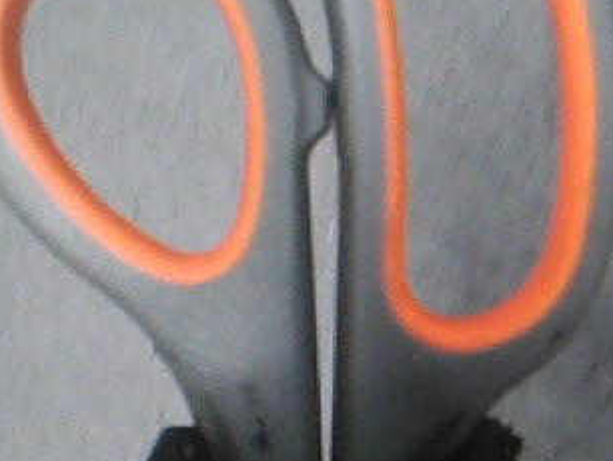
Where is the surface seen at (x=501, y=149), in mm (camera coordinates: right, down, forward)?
(76, -32, 382)

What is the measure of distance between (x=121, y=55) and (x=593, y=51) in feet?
1.321

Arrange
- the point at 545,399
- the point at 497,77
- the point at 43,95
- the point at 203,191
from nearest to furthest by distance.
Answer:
1. the point at 545,399
2. the point at 497,77
3. the point at 203,191
4. the point at 43,95

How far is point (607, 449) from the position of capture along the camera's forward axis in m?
0.341

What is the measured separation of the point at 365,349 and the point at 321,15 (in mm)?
342

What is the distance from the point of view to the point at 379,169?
11.1cm

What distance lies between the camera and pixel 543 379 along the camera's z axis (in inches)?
14.05

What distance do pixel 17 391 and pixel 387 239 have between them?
15.99 inches

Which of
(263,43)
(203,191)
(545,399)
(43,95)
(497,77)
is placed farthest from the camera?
(43,95)

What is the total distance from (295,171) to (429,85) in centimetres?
30.3

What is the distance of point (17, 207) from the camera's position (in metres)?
0.114

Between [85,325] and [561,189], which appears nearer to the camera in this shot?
[561,189]

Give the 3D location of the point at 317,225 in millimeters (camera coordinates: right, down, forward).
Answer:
(5, -2, 412)

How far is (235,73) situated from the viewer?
45.3cm

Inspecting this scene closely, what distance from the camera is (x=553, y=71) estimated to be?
37.7 cm

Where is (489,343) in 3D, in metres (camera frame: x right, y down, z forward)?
(0.020, 0.013, 0.109)

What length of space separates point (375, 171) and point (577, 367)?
263mm

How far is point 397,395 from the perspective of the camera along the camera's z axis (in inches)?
4.33

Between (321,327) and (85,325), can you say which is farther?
(85,325)

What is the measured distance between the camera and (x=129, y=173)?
0.472 meters

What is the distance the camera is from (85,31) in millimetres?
504
